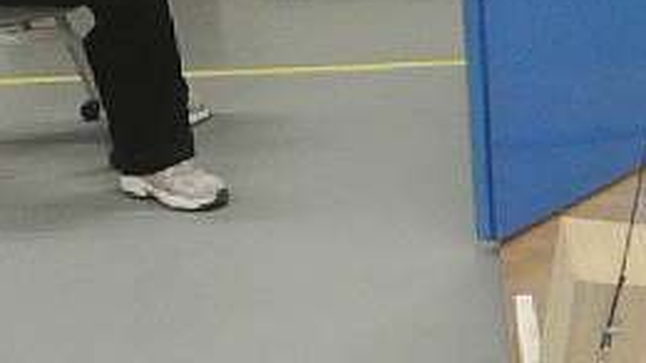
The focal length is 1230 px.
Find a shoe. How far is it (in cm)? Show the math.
Pixel: (180, 185)
Edges: (120, 185), (224, 185)
Span in pixels = 224 − 120 = 104 px
Physical span ≈ 24.3 cm
Distance = focal length × physical span ÷ span in pixels = 1230 × 24.3 ÷ 104 = 287.4 cm
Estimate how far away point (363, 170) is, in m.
2.926
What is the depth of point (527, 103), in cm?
237.7
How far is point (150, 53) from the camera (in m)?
2.665
